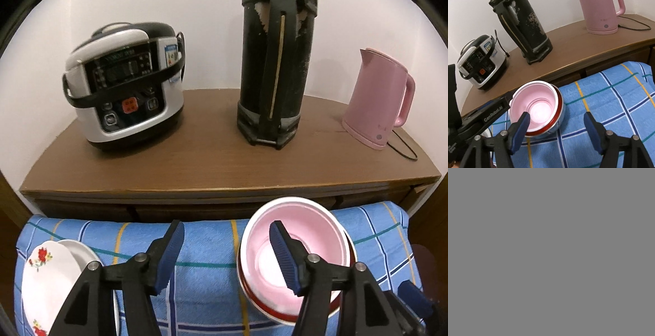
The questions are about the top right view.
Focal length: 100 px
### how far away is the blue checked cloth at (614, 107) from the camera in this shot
The blue checked cloth at (614, 107) sits about 176 mm away.

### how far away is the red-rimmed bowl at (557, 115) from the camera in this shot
The red-rimmed bowl at (557, 115) sits about 161 mm away.

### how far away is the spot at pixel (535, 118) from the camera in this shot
The spot at pixel (535, 118) sits about 230 mm away.

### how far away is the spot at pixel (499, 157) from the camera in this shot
The spot at pixel (499, 157) sits about 47 mm away.

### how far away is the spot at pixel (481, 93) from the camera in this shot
The spot at pixel (481, 93) sits about 389 mm away.

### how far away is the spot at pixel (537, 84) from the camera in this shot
The spot at pixel (537, 84) sits about 226 mm away.

